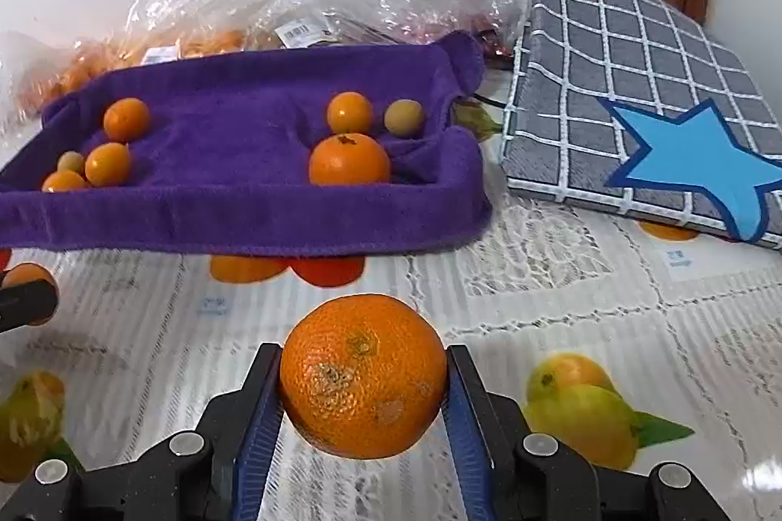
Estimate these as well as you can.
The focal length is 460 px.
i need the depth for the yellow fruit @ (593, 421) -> 15.7 cm
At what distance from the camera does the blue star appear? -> 24.9 cm
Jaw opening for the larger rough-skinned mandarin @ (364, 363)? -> 3.9 cm
